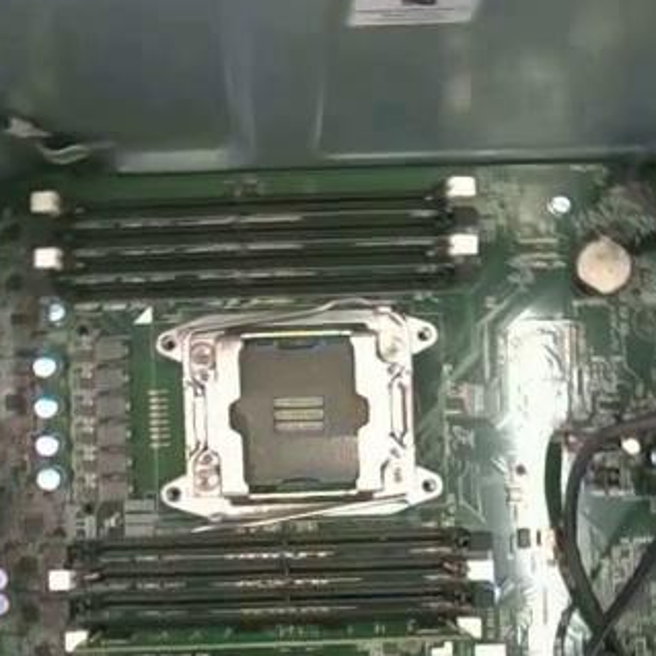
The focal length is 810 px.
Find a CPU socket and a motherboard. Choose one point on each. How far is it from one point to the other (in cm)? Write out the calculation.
CPU socket: pixel (299, 402), depth ≈ 29.8 cm
Motherboard: pixel (225, 422), depth ≈ 29.4 cm
Offset across the image ≈ 2.8 cm
Depth offset = 29.8 - 29.4 = 0.4 cm
Total distance = √(offset across the image² + depth offset²) = √(2.8² + 0.4²) = 2.8 cm
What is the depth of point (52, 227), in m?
0.288
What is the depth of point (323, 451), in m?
0.298
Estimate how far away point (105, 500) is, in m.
0.299
